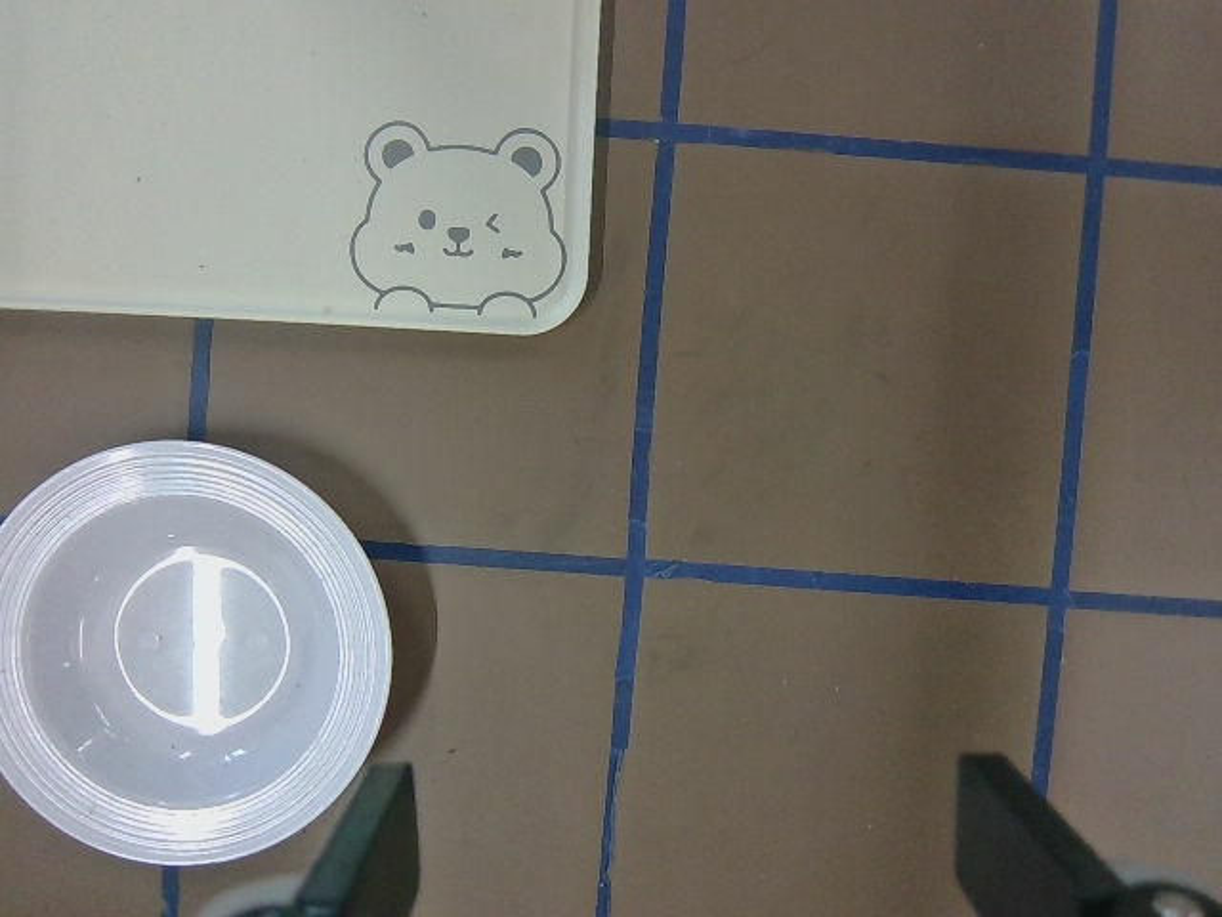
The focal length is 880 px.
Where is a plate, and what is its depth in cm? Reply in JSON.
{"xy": [188, 650], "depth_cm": 48.5}
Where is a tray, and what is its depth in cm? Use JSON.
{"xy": [230, 134], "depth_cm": 47.7}
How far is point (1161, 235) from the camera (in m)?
0.490
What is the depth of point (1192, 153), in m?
0.488
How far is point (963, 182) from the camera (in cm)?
48.7
